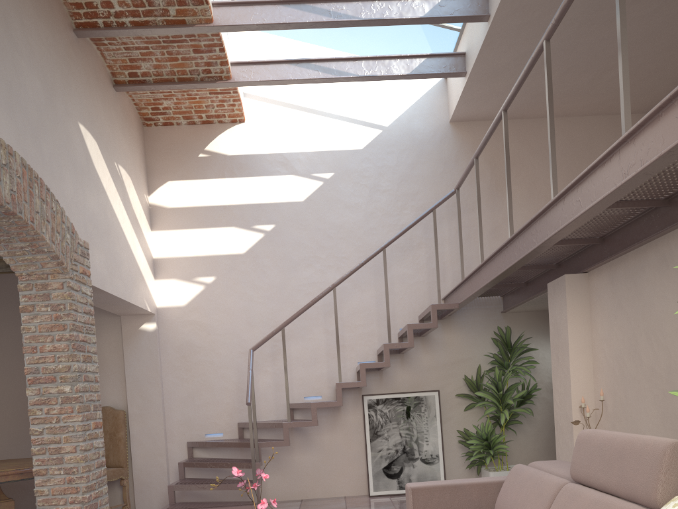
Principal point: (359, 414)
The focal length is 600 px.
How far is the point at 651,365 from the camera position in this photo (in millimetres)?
3896

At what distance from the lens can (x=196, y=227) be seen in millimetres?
6875

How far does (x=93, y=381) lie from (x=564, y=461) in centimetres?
367

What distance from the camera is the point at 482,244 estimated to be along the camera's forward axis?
207 inches

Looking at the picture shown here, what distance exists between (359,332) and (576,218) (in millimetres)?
4004

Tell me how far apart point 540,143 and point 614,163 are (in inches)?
189

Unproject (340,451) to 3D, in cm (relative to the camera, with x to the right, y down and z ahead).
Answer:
(-22, 42, 702)

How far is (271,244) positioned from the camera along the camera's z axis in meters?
6.92

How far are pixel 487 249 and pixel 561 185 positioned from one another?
3.77ft

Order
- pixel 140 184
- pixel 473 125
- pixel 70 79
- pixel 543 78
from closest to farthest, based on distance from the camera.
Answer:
pixel 70 79
pixel 543 78
pixel 140 184
pixel 473 125

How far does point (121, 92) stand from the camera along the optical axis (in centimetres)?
611

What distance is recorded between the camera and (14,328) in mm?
6825

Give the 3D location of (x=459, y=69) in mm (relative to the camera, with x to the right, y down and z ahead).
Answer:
(1010, -3466, 6033)

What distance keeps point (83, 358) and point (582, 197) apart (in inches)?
148

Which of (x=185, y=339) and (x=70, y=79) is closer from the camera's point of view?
(x=70, y=79)

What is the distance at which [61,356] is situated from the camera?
4.58 meters

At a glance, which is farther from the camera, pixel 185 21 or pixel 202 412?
pixel 202 412

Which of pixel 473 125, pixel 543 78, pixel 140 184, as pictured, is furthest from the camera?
pixel 473 125

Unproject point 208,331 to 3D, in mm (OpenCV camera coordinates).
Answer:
(-1741, -959, 6915)

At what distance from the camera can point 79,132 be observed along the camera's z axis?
497 cm

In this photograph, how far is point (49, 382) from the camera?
4581mm

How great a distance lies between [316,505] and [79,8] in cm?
494
